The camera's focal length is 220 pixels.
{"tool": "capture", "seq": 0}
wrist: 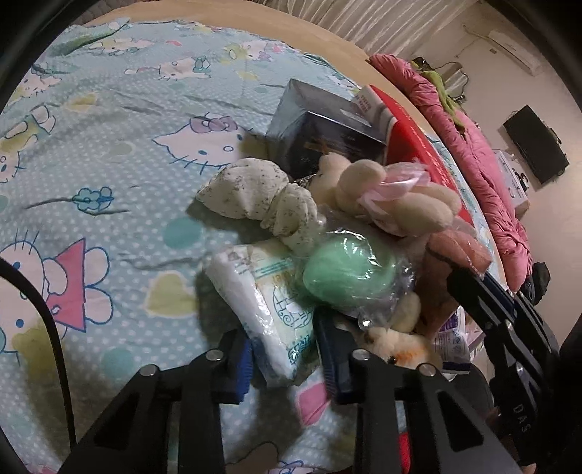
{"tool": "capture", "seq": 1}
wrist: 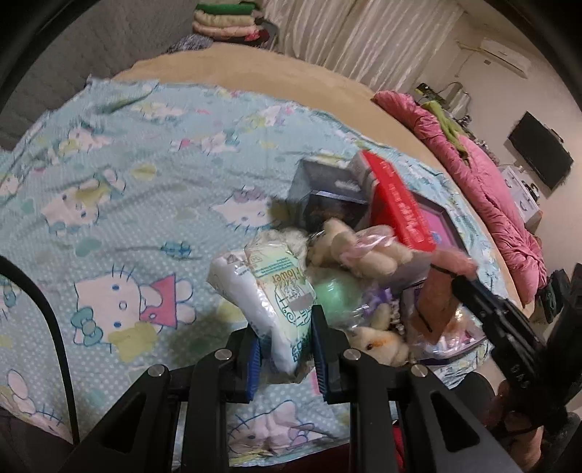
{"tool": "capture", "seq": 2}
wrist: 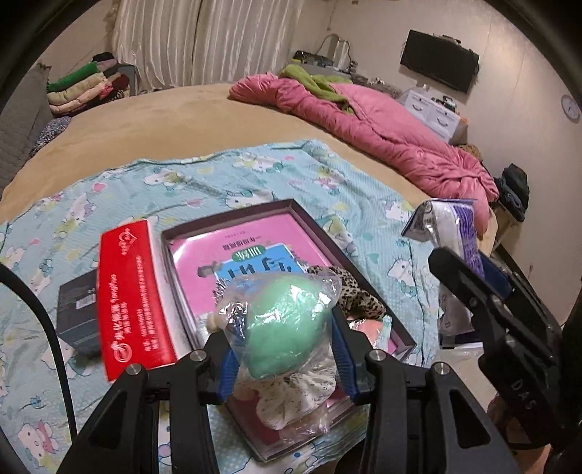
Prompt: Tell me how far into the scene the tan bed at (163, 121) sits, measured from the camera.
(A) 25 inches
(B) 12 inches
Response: (A) 25 inches

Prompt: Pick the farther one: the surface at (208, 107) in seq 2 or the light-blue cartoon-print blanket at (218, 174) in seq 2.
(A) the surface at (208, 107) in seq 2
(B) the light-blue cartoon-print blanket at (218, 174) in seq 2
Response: (A) the surface at (208, 107) in seq 2

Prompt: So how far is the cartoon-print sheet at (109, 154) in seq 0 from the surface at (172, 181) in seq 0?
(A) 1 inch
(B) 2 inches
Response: (B) 2 inches

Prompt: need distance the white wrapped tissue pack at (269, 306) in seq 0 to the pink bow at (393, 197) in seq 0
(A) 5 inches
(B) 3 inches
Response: (B) 3 inches

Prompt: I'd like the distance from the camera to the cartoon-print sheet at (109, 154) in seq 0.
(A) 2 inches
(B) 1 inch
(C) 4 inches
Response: (C) 4 inches

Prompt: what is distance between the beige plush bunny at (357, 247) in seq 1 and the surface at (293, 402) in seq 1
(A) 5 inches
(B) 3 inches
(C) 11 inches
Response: (A) 5 inches

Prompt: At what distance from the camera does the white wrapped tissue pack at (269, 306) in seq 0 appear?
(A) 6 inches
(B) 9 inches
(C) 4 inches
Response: (C) 4 inches

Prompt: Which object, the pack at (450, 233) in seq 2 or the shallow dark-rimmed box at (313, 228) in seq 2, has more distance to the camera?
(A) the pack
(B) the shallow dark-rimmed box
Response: (B) the shallow dark-rimmed box

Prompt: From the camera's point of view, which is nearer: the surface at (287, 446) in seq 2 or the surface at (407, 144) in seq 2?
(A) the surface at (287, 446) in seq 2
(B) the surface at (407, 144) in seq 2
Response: (A) the surface at (287, 446) in seq 2

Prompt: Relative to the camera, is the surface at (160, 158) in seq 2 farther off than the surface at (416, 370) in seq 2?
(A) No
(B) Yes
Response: (B) Yes

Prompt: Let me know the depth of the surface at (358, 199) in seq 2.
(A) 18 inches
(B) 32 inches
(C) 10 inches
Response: (A) 18 inches

